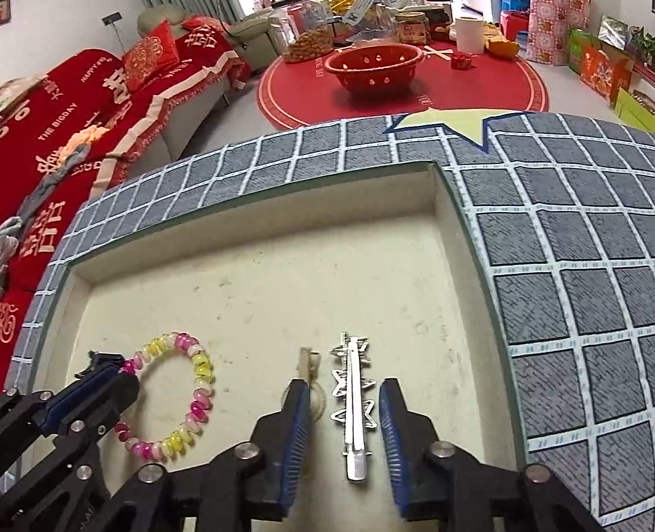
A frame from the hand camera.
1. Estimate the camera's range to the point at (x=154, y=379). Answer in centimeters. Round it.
16 cm
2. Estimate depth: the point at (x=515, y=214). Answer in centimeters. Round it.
16 cm
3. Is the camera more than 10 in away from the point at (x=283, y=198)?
no
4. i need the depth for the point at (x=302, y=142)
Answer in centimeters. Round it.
27 cm
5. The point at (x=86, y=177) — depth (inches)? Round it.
32 in
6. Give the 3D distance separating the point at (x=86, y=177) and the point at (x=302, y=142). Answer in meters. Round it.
0.95 m
